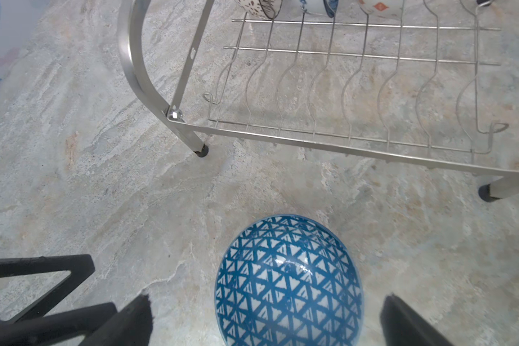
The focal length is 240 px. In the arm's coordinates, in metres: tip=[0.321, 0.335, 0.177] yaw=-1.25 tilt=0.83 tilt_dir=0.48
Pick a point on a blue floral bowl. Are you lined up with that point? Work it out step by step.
Blue floral bowl: at (289, 289)
Going straight down, the gripper lands at: (290, 290)
Error right in the image ≈ -0.002 m
Error up in the image ≈ 0.001 m
Image right, in the arm's axes = (cos(yaw), sin(yaw)) = (cos(-1.25), sin(-1.25)) = (0.315, -0.949)
Image up, in the arm's axes = (-sin(yaw), cos(yaw)) = (0.949, 0.315)
Move = error right × image right + error up × image up = -0.002 × (0.315, -0.949) + 0.001 × (0.949, 0.315) = (0.000, 0.002) m
Target = tip + move = (0.321, 0.335) + (0.000, 0.002) = (0.321, 0.337) m
Distance to move = √(0.000² + 0.002²) = 0.002 m
Lined up (within 0.02 m)? 0.002 < 0.02, so yes
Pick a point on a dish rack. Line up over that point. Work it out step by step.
Dish rack: at (363, 134)
Going straight down, the gripper lands at: (290, 290)
Error right in the image ≈ 0.080 m
Error up in the image ≈ 0.151 m
Image right, in the arm's axes = (cos(yaw), sin(yaw)) = (cos(-1.25), sin(-1.25)) = (0.315, -0.949)
Image up, in the arm's axes = (-sin(yaw), cos(yaw)) = (0.949, 0.315)
Move = error right × image right + error up × image up = 0.080 × (0.315, -0.949) + 0.151 × (0.949, 0.315) = (0.168, -0.028) m
Target = tip + move = (0.321, 0.335) + (0.168, -0.028) = (0.489, 0.307) m
Distance to move = √(0.168² + (-0.028)²) = 0.170 m
Lined up already (within 0.02 m)? 0.170 ≥ 0.02, so no
